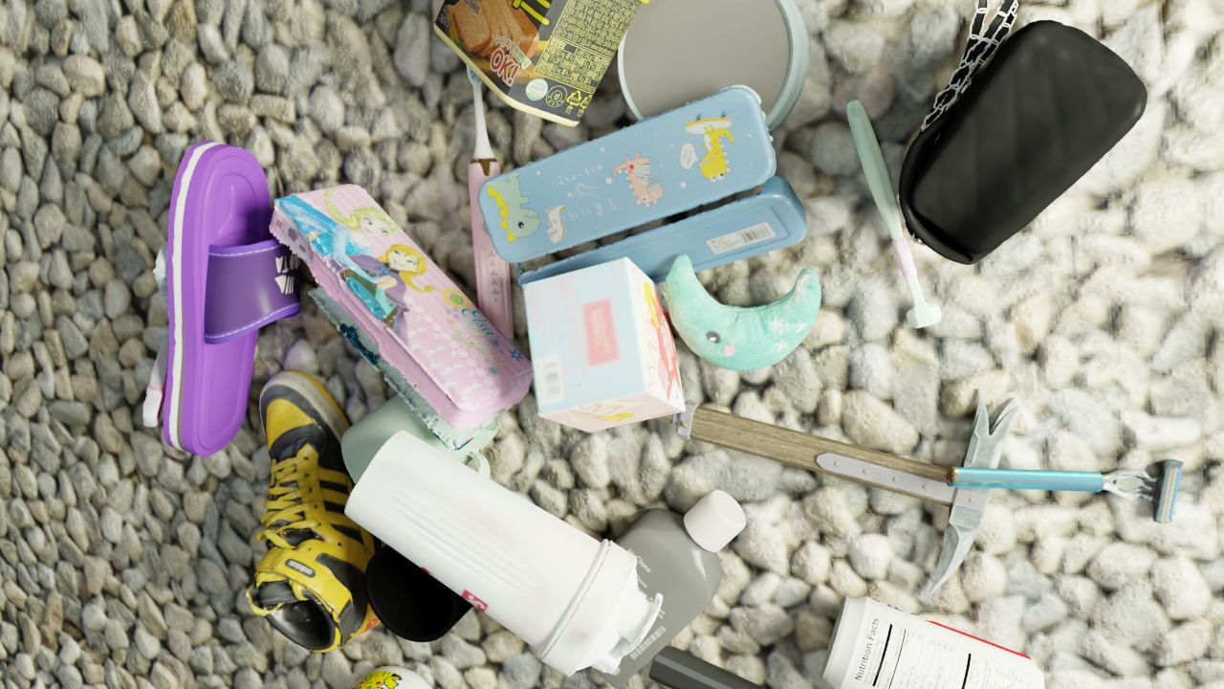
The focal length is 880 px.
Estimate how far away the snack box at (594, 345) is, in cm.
60.4
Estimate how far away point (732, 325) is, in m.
0.589
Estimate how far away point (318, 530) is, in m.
0.695
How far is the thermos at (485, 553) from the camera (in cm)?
62.4
